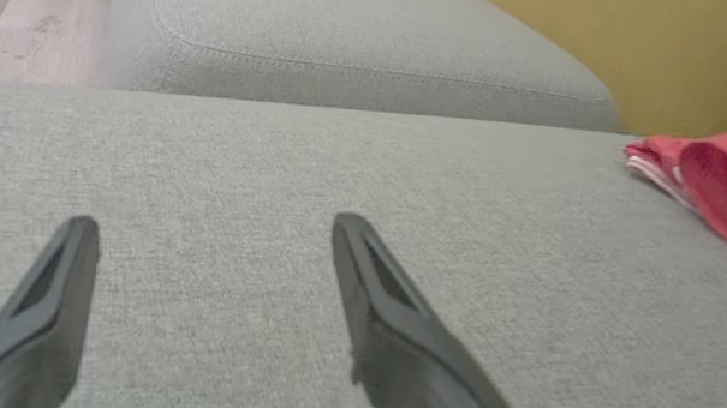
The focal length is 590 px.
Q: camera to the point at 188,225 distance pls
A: ~20.7 centimetres
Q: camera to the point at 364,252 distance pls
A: ~9.7 centimetres
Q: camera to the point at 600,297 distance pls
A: ~24.9 centimetres
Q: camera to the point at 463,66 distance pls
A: ~63.5 centimetres
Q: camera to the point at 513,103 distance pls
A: ~65.5 centimetres
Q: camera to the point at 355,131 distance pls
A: ~33.9 centimetres
